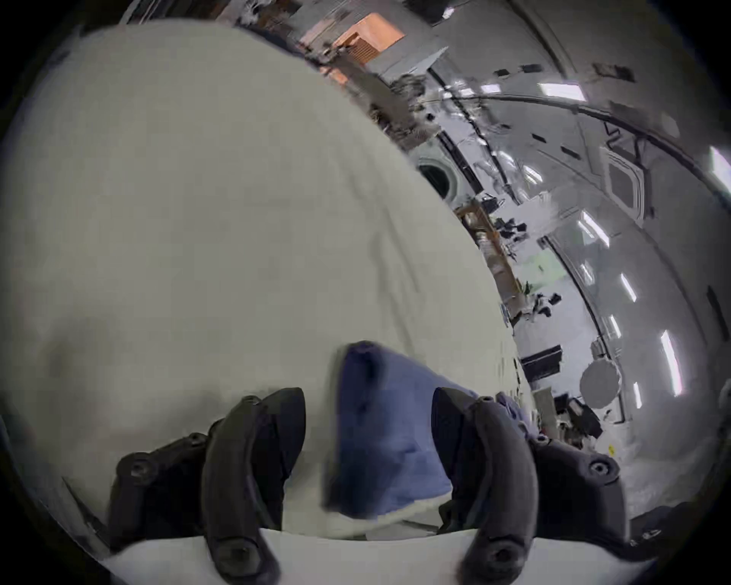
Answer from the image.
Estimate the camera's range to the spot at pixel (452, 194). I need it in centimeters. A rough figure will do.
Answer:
Roughly 151 cm.
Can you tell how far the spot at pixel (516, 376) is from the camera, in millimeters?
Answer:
It's 749 mm away.
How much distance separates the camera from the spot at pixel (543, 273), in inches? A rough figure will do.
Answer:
The depth is 169 in.
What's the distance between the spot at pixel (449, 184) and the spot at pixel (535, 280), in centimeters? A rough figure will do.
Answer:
The distance is about 465 cm.
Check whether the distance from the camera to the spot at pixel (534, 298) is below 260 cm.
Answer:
no
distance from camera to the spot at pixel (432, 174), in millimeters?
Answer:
1438 mm, roughly.
